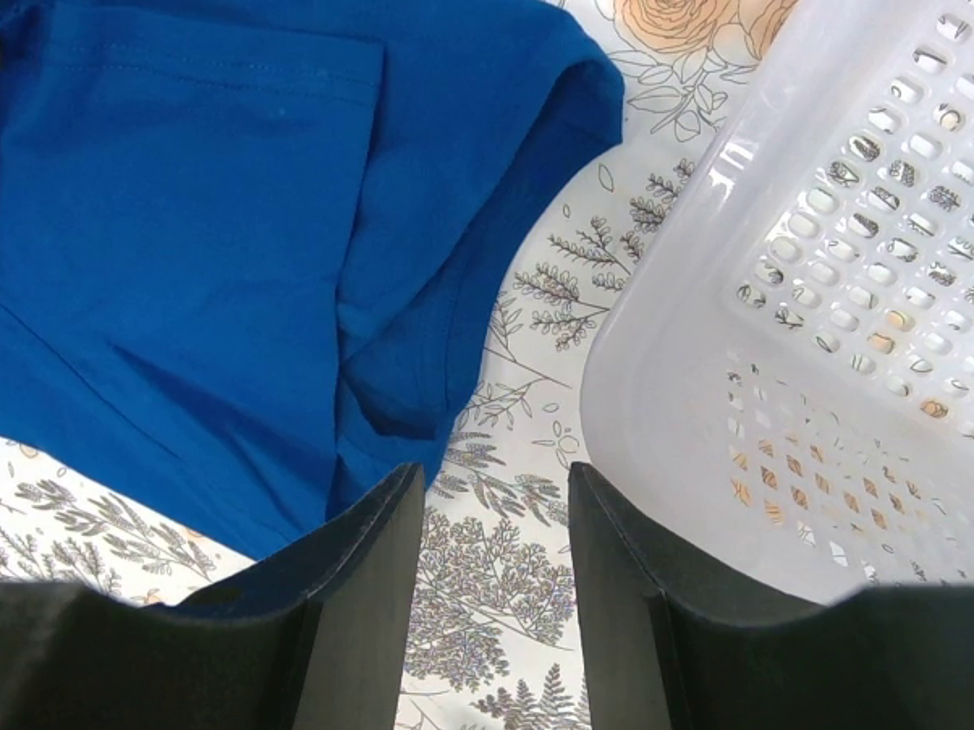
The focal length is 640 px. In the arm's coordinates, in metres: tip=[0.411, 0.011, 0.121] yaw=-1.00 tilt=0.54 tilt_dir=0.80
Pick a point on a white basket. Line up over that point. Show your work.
White basket: at (800, 392)
Spot straight below the gripper: (535, 350)
Offset right in the picture ≈ 0.094 m
Offset up in the picture ≈ -0.005 m
Picture right, in the arm's axes = (cos(yaw), sin(yaw)) = (cos(-1.00), sin(-1.00)) = (0.540, -0.841)
Picture up, in the arm's axes = (-sin(yaw), cos(yaw)) = (0.841, 0.540)
Move = offset right × picture right + offset up × picture up = 0.094 × (0.540, -0.841) + (-0.005) × (0.841, 0.540) = (0.047, -0.082) m
New position = tip + move = (0.411, 0.011) + (0.047, -0.082) = (0.458, -0.071) m
Length of the move = √(0.047² + (-0.082)²) = 0.095 m
Lined up before the move (within 0.02 m)? 0.095 ≥ 0.02, so no
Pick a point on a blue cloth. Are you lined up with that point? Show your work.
Blue cloth: at (261, 209)
Spot straight below the gripper: (535, 350)
Offset right in the picture ≈ -0.099 m
Offset up in the picture ≈ 0.054 m
Picture right, in the arm's axes = (cos(yaw), sin(yaw)) = (cos(-1.00), sin(-1.00)) = (0.540, -0.841)
Picture up, in the arm's axes = (-sin(yaw), cos(yaw)) = (0.841, 0.540)
Move = offset right × picture right + offset up × picture up = -0.099 × (0.540, -0.841) + 0.054 × (0.841, 0.540) = (-0.008, 0.112) m
New position = tip + move = (0.411, 0.011) + (-0.008, 0.112) = (0.403, 0.123) m
Length of the move = √((-0.008)² + 0.112²) = 0.112 m
Lined up (within 0.02 m)? 0.112 ≥ 0.02, so no
